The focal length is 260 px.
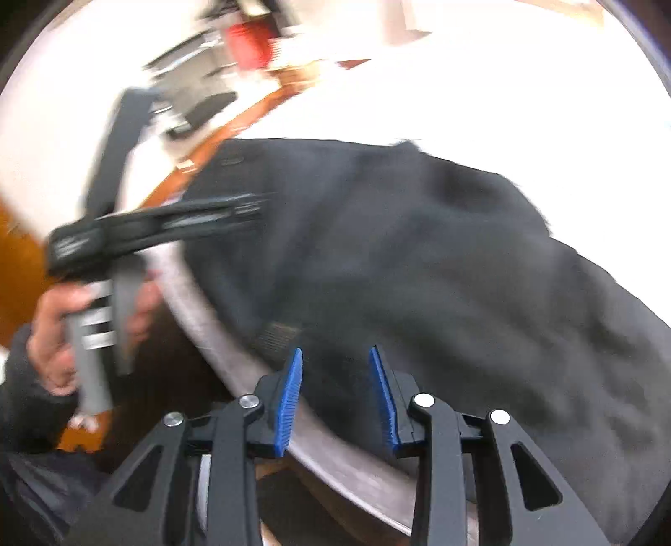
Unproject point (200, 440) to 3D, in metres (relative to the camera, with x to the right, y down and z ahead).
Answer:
(-0.041, 0.047, 0.060)

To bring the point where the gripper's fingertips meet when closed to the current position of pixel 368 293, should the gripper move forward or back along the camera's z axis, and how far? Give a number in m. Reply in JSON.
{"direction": "forward", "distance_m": 0.048}

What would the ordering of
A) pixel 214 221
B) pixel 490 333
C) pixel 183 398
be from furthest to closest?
1. pixel 183 398
2. pixel 490 333
3. pixel 214 221

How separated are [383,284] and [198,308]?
198 mm

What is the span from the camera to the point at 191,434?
62 millimetres

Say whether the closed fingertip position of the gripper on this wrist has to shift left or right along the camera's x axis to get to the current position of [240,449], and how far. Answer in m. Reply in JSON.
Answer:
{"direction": "left", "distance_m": 0.026}

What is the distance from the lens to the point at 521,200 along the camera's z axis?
171 millimetres

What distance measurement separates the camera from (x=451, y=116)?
0.312 meters

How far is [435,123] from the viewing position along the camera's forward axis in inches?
12.18

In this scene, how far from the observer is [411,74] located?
45.5cm

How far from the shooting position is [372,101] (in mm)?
394

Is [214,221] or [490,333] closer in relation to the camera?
[214,221]

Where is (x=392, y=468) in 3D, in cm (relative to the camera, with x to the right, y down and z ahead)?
(3.8, 12.2, 13.8)

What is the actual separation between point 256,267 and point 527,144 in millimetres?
390

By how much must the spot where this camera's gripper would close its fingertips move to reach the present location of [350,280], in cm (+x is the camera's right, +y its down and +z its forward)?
(1.0, -4.0, 5.6)

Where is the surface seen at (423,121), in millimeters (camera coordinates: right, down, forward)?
(134, -251, 318)

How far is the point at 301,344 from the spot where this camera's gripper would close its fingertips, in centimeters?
5.9

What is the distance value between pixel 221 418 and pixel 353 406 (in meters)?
0.107

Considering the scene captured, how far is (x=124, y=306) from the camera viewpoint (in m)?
0.081

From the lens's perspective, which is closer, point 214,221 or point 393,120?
point 214,221

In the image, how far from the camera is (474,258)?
0.167 metres

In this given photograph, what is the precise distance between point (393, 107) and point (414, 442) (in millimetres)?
472

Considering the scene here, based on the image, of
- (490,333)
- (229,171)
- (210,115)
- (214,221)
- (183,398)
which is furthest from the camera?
(210,115)

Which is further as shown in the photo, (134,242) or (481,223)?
(481,223)

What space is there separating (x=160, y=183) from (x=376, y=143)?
1.679 m

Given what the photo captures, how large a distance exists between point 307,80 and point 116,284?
7.474 ft

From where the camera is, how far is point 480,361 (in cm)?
14.2
